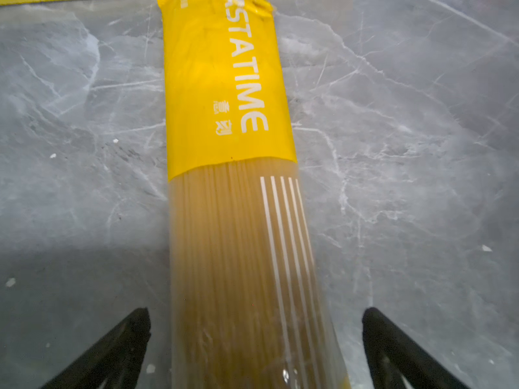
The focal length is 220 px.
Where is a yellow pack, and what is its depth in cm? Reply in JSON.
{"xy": [227, 112], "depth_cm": 12.3}
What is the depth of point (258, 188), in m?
0.109
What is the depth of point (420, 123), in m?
0.168
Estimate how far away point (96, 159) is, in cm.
14.6
